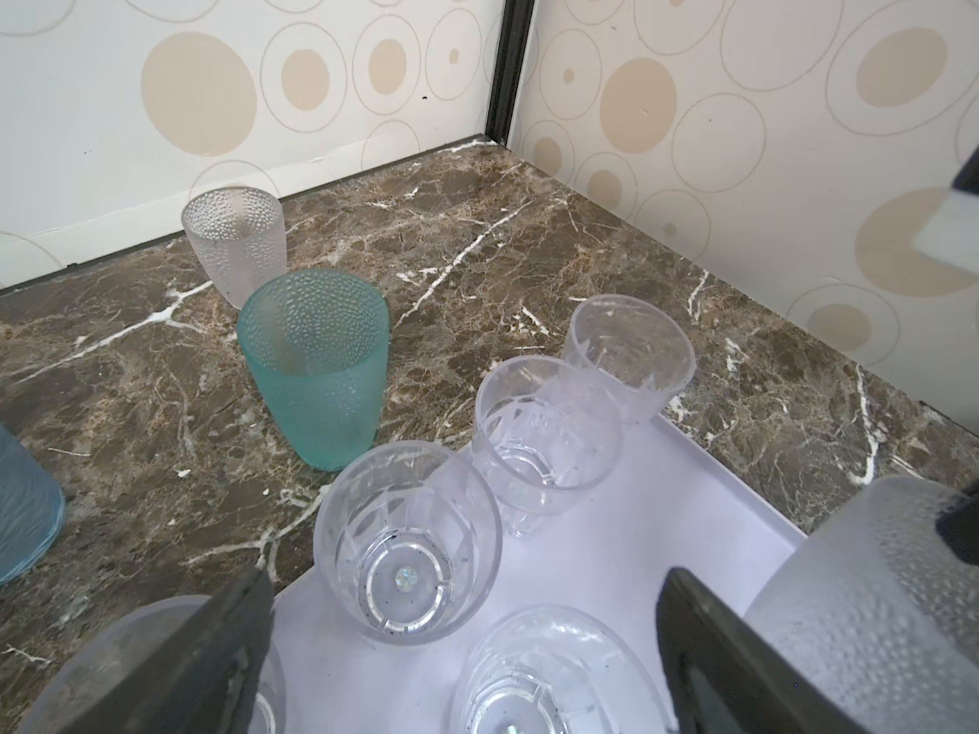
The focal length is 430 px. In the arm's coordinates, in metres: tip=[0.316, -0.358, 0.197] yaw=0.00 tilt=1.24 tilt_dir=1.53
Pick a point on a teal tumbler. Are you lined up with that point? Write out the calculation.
Teal tumbler: at (311, 321)
Spot straight below the gripper: (413, 712)
Error right in the picture ≈ -0.081 m
Error up in the picture ≈ 0.170 m
Picture right, in the arm's axes = (cos(yaw), sin(yaw)) = (cos(0.00), sin(0.00)) = (1.000, 0.000)
Picture up, in the arm's axes = (-sin(yaw), cos(yaw)) = (0.000, 1.000)
Move = error right × picture right + error up × picture up = -0.081 × (1.000, 0.000) + 0.170 × (0.000, 1.000) = (-0.081, 0.170) m
New position = tip + move = (0.316, -0.358) + (-0.081, 0.170) = (0.235, -0.188) m
Length of the move = √((-0.081)² + 0.170²) = 0.188 m
Lined up (within 0.02 m)? 0.188 ≥ 0.02, so no
